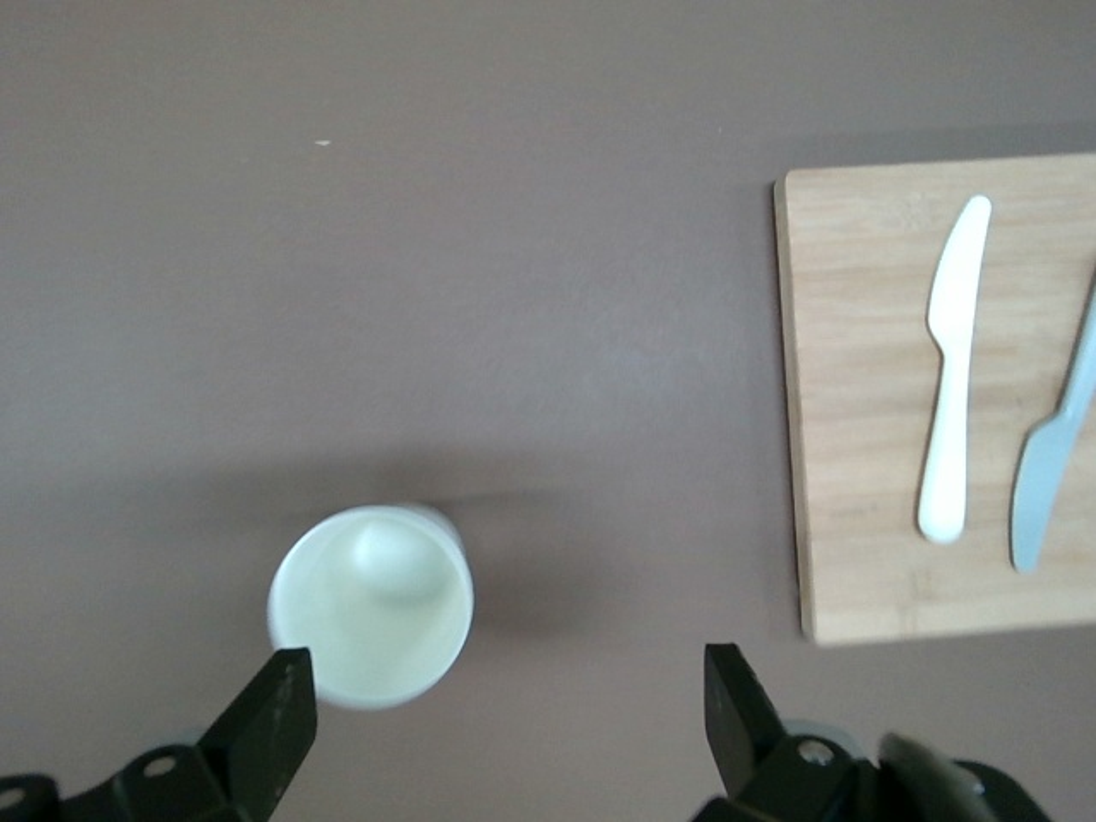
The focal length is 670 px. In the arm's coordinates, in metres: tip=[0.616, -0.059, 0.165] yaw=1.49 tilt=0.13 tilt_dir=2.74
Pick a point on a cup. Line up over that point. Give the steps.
Cup: pixel (370, 589)
Spot straight below the gripper: (513, 534)
Gap right in the picture ≈ -0.069 m
Gap up in the picture ≈ -0.024 m
Picture right, in the arm's axes = (cos(yaw), sin(yaw)) = (cos(1.49), sin(1.49)) = (0.081, 0.997)
Picture up, in the arm's axes = (-sin(yaw), cos(yaw)) = (-0.997, 0.081)
Move = gap right × picture right + gap up × picture up = -0.069 × (0.081, 0.997) + (-0.024) × (-0.997, 0.081) = (0.018, -0.071) m
Target = tip + move = (0.616, -0.059) + (0.018, -0.071) = (0.634, -0.130) m
Length of the move = √(0.018² + (-0.071)²) = 0.073 m
Lined up before the move (within 0.02 m)? 0.073 ≥ 0.02, so no
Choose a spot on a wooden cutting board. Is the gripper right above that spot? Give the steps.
Wooden cutting board: pixel (862, 232)
Spot straight below the gripper: (513, 534)
Gap right in the picture ≈ 0.176 m
Gap up in the picture ≈ 0.149 m
Picture right, in the arm's axes = (cos(yaw), sin(yaw)) = (cos(1.49), sin(1.49)) = (0.081, 0.997)
Picture up, in the arm's axes = (-sin(yaw), cos(yaw)) = (-0.997, 0.081)
Move = gap right × picture right + gap up × picture up = 0.176 × (0.081, 0.997) + 0.149 × (-0.997, 0.081) = (-0.134, 0.188) m
Target = tip + move = (0.616, -0.059) + (-0.134, 0.188) = (0.482, 0.129) m
Length of the move = √((-0.134)² + 0.188²) = 0.231 m
Lined up (within 0.02 m)? 0.231 ≥ 0.02, so no
